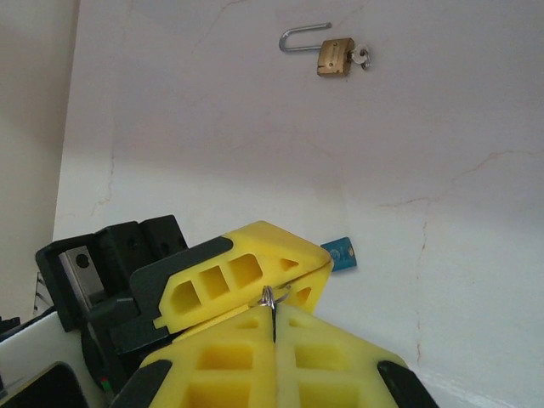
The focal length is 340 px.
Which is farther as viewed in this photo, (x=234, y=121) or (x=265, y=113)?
(x=234, y=121)

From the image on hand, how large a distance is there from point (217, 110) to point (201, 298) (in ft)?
0.978

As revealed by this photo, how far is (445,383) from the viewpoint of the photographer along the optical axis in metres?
0.230

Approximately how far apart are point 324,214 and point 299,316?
21.4cm

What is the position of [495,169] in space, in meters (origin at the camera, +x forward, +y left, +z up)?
(0.217, -0.148, 0.023)

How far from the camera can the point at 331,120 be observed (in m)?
0.291

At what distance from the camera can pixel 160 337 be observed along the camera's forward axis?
0.386 feet

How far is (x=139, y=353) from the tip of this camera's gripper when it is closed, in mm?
60

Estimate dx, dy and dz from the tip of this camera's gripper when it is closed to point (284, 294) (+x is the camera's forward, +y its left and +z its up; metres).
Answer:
(0.024, -0.004, 0.002)

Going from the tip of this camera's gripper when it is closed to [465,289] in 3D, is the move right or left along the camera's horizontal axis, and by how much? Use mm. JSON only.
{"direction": "right", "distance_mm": 131}

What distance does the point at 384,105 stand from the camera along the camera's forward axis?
0.263 m

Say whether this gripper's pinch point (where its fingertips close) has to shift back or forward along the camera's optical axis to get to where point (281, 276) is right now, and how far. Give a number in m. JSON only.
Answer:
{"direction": "forward", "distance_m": 0.026}

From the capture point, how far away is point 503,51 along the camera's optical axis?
0.217m

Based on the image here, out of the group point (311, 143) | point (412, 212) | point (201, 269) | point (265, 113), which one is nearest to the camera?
point (201, 269)

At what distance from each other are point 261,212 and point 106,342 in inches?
8.88

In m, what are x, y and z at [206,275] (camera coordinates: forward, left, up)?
(0.121, 0.023, -0.026)

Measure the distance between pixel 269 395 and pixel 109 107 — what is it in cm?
57.6

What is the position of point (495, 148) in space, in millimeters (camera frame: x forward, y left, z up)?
(217, -148, 37)

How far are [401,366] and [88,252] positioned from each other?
12.8cm

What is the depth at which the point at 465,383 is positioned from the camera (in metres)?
0.223

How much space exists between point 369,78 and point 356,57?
0.069 ft

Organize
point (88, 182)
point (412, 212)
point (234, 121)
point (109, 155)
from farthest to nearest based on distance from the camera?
point (88, 182) → point (109, 155) → point (234, 121) → point (412, 212)

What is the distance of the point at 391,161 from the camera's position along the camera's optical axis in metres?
0.258

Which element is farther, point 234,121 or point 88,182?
point 88,182

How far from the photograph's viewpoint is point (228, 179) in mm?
365

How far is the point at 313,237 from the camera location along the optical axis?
11.73 inches

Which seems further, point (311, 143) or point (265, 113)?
point (265, 113)
